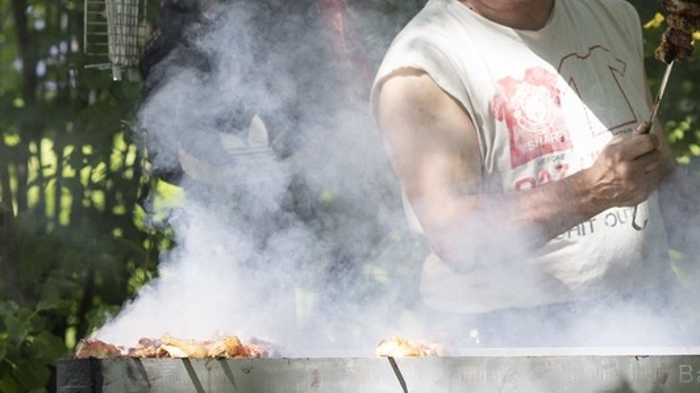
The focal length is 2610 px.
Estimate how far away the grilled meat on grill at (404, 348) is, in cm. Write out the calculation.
Edge pixels: (375, 348), (440, 348)
Real span ≈ 13.8 cm
Span in the image = 440 - 375 = 65 px
Distance = focal length · real span / span in the image = 2610 · 13.8 / 65 = 554.1 cm
